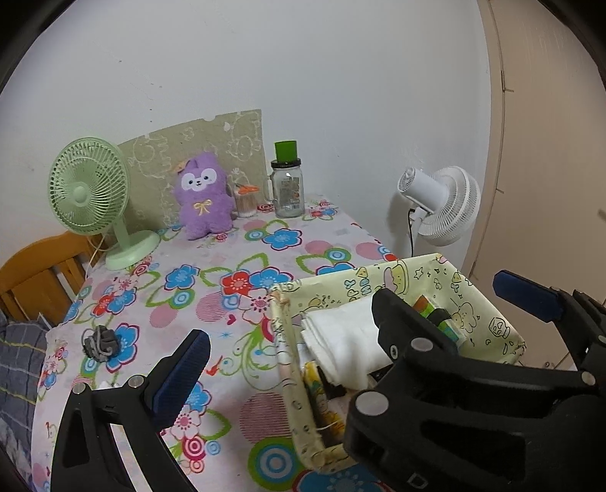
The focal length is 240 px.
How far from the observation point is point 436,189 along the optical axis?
0.644 meters

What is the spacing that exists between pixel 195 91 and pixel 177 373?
65.9 cm

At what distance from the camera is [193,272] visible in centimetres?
41.0

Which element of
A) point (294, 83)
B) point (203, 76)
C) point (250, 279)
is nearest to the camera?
point (250, 279)

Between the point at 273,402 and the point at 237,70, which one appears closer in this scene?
the point at 273,402

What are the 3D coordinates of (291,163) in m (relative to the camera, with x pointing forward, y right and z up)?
(0.523, -0.026, 0.192)

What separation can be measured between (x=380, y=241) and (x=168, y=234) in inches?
29.95

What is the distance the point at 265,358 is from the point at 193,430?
122 mm

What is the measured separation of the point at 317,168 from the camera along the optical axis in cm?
69.8

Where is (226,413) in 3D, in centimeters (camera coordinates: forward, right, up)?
(18.8, -8.0, -17.0)

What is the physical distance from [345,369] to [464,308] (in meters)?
0.142

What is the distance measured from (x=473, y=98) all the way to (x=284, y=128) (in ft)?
2.945

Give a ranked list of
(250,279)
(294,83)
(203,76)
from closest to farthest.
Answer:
(250,279), (203,76), (294,83)

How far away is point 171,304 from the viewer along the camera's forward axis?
0.336m

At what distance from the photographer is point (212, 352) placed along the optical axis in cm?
25.8

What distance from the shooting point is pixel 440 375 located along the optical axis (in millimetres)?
46

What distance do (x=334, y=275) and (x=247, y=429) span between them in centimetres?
17.8

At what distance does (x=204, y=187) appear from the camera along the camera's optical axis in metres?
0.517

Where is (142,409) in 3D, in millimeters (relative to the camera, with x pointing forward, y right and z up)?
(50, -54, -52)

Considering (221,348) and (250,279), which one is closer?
(221,348)

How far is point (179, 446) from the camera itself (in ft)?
0.481

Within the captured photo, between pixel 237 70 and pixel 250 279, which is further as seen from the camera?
pixel 237 70

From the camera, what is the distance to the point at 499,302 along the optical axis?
0.888m
